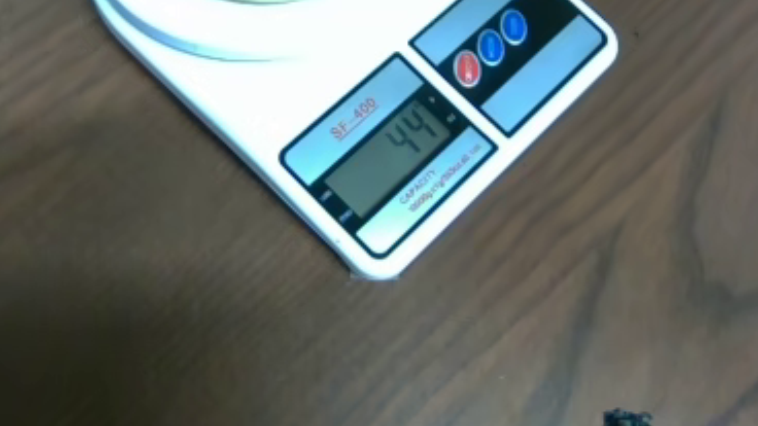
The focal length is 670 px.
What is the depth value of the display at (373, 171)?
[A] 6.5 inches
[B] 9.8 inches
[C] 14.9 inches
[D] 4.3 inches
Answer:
B
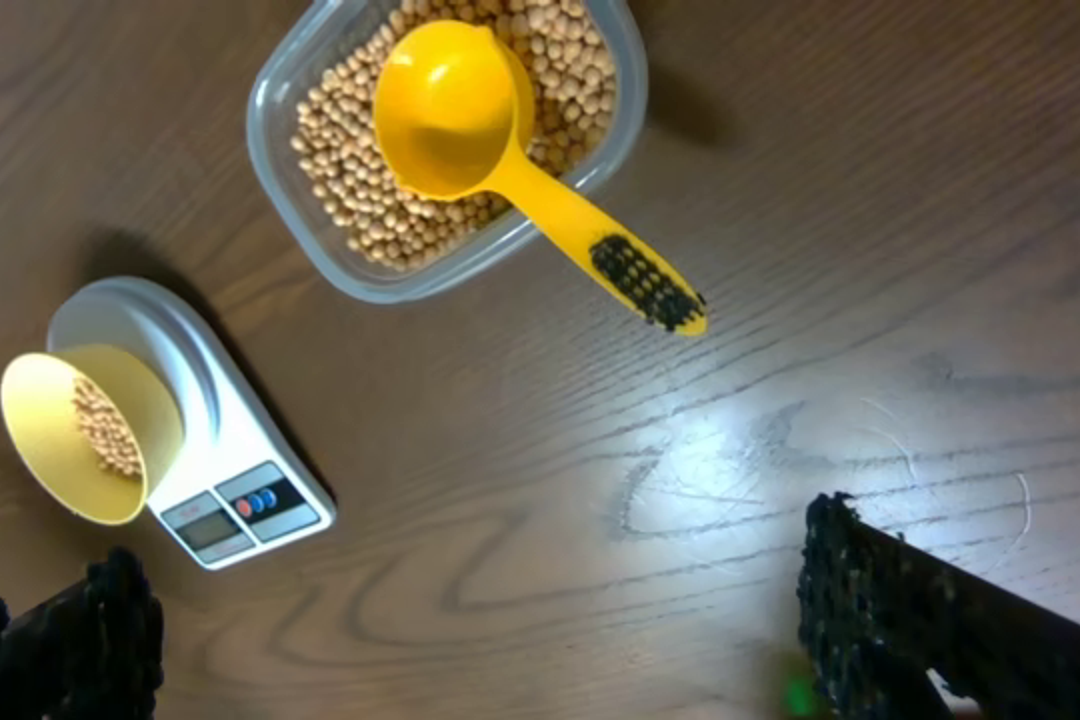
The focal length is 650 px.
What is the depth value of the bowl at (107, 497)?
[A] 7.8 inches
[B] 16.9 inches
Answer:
B
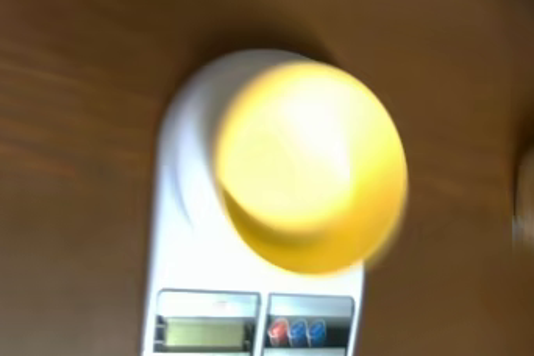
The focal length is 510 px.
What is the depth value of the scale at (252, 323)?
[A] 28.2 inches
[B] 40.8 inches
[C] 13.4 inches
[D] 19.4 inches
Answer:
C
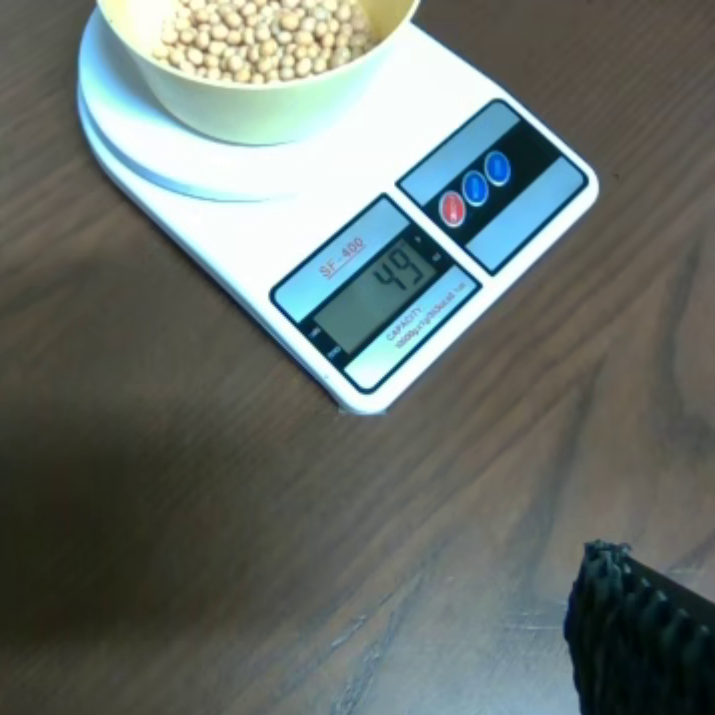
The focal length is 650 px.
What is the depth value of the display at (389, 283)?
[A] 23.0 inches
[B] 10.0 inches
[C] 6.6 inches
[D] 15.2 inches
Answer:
B
